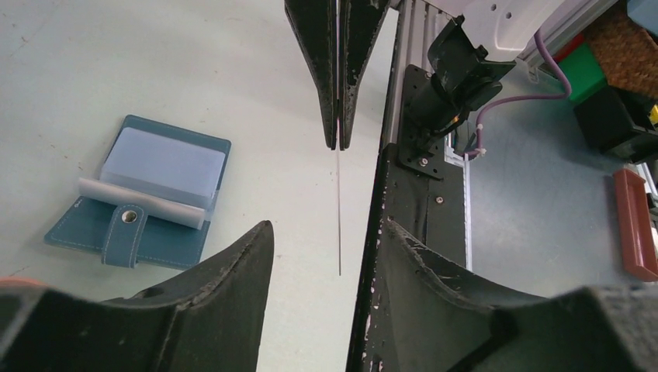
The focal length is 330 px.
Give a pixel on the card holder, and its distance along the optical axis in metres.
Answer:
(140, 194), 0.260 metres

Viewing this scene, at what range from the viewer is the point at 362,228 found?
1.240 feet

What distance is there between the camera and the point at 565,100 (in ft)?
2.224

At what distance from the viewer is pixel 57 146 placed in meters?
0.299

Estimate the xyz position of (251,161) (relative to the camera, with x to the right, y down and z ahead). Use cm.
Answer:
(-8.6, -2.8, 36.4)

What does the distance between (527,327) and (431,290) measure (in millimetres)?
31

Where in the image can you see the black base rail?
(411, 233)

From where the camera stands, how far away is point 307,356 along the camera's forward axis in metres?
0.299

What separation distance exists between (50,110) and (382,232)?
35.3 cm

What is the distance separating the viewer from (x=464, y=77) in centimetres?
36.7

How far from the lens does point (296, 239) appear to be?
1.126 ft

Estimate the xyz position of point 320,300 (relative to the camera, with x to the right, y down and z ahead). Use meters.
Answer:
(-0.010, 0.110, 0.325)

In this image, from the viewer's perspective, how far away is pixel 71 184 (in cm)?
29.0

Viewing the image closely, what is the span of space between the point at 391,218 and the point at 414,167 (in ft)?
0.265

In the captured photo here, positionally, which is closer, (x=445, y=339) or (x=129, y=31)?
(x=445, y=339)

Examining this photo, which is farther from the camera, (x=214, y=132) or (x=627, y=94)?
(x=627, y=94)

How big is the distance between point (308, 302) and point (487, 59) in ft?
1.016

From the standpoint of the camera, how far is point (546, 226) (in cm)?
48.8

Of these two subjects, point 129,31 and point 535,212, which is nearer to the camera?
point 129,31
